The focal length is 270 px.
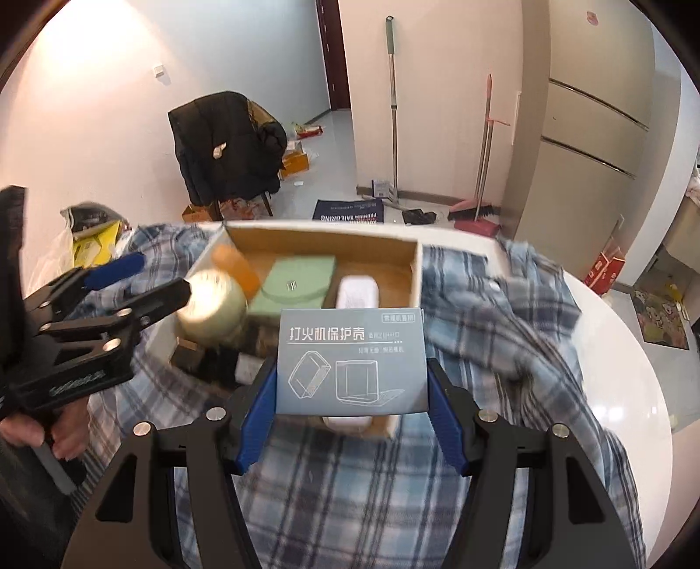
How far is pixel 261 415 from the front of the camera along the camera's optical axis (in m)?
0.085

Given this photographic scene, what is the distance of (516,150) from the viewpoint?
3.434 ft

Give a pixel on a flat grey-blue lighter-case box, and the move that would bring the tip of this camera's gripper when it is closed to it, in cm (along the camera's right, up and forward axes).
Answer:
(350, 361), offset (0.0, 0.8, -2.2)

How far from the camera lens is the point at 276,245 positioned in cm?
30.9

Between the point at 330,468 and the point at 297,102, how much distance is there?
366.8cm

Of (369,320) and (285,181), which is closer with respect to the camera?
(369,320)

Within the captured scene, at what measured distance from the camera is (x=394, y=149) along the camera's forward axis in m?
1.378

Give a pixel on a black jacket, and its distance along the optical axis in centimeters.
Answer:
[228, 145], 113.8 centimeters

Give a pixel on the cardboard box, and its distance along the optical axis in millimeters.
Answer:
(324, 241), 288 millimeters

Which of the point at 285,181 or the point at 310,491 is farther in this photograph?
the point at 285,181

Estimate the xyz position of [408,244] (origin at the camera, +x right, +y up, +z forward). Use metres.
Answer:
(0.060, 0.047, 0.260)

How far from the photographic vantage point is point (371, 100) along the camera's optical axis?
122.0 cm

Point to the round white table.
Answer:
(635, 394)

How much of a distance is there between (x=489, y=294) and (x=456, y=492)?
0.182 metres

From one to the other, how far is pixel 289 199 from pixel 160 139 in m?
1.102

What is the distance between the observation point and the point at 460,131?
118.3 centimetres

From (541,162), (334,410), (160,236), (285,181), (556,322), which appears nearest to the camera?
(334,410)

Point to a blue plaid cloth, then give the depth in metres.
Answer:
(503, 324), 0.201 metres

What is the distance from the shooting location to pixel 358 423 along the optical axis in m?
0.167

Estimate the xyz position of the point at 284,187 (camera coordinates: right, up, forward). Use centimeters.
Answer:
(-50.3, 82.1, 195.9)

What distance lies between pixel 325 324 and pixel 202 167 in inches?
60.71

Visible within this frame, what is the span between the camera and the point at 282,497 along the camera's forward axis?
15.9cm
